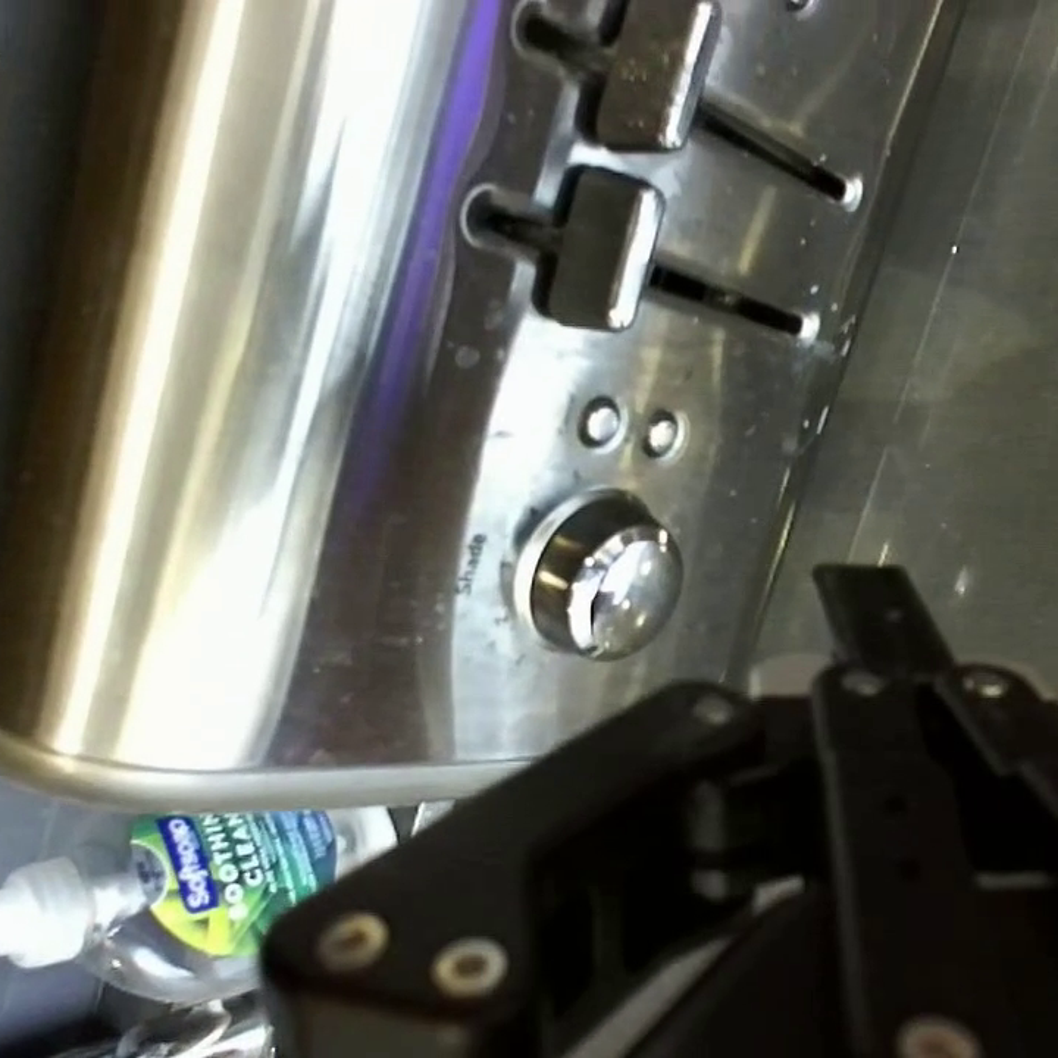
Is the soap bottle at (152, 905) closer to the left or right edge of the photo?
Answer:
left
In a depth image where larger numbers mean farther from the camera, which would have the smaller value, the soap bottle at (152, 905) or the knob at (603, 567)?
Answer:
the knob
Which fits the blank to make this false, closer to or farther from: 'the knob is ___ the camera than the soap bottle at (152, 905)'?
Answer:
farther from
In a horizontally flipped copy of this photo, is the knob to the right or left of the soap bottle at (152, 905)?
Answer:
left
